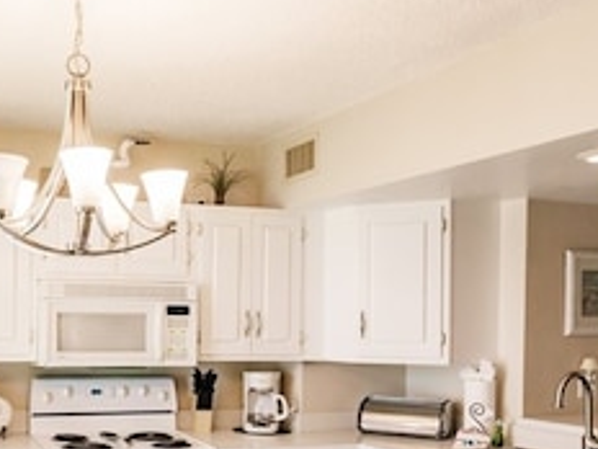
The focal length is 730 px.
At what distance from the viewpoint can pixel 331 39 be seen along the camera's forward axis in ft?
9.33

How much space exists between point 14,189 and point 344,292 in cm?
242

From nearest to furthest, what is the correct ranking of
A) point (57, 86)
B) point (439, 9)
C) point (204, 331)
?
point (439, 9), point (57, 86), point (204, 331)

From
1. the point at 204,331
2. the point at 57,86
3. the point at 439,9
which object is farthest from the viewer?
the point at 204,331

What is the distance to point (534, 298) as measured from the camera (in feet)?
12.4

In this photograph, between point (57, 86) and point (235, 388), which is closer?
point (57, 86)

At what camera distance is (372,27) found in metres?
2.75

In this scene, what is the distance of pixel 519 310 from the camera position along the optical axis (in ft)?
12.4

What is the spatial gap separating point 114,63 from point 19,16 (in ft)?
1.76

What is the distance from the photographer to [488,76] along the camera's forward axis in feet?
9.80

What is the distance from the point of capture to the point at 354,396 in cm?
429

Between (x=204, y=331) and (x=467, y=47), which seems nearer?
(x=467, y=47)

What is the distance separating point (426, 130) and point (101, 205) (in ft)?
5.64

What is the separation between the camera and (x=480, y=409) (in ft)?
12.3

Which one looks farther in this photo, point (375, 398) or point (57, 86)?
point (375, 398)

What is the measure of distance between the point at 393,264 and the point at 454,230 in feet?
1.05

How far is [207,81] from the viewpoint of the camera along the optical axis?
3.20 m

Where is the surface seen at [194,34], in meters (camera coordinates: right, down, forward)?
(-0.39, -0.66, 2.69)

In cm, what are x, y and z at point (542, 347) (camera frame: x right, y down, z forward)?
(111, 61, 379)

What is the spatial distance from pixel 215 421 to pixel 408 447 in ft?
3.59

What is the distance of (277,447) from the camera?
138 inches

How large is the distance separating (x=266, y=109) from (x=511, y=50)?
1.17m

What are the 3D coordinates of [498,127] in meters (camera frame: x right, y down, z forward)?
(0.66, -0.32, 2.92)
